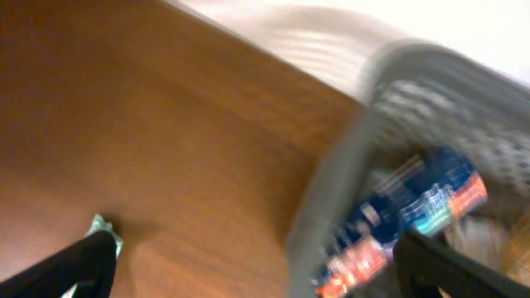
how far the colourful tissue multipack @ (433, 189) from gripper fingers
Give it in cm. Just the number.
32.9

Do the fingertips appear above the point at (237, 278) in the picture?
yes

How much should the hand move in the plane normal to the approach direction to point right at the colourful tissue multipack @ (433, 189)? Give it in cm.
21.6 right and 12.5 down

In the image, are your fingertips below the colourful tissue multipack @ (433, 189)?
yes

